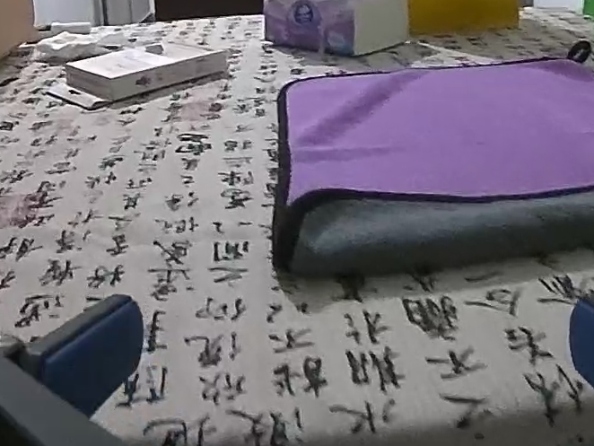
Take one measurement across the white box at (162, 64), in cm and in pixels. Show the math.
Actual size ≈ 14.1 cm
Edge pixels: (73, 87), (218, 50)
Size in the image = √((218 − 73)² + (87 − 50)²) = 150 px
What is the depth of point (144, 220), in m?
0.349
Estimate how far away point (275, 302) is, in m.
0.276
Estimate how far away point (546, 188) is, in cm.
37.0
